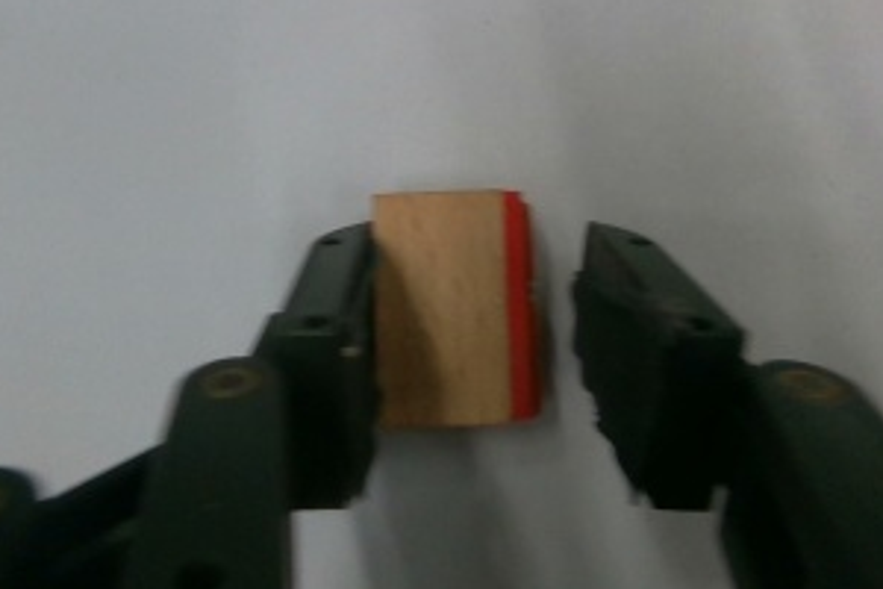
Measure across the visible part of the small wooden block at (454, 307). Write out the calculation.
Physical span ≈ 3.1 cm
Endpoints: (451, 192), (459, 424)
Span in pixels = sqrt((459 - 451)^2 + (424 - 192)^2) = 232 px
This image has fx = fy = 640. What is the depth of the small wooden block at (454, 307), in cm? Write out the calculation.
Depth = focal length * physical span / span in pixels = 640 * 3.1 / 232 = 8.6 cm
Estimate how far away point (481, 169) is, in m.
0.11
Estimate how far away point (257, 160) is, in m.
0.12
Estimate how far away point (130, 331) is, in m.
0.11
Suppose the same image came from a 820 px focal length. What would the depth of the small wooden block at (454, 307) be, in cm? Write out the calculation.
Depth = focal length * physical span / span in pixels = 820 * 3.1 / 232 = 11.0 cm
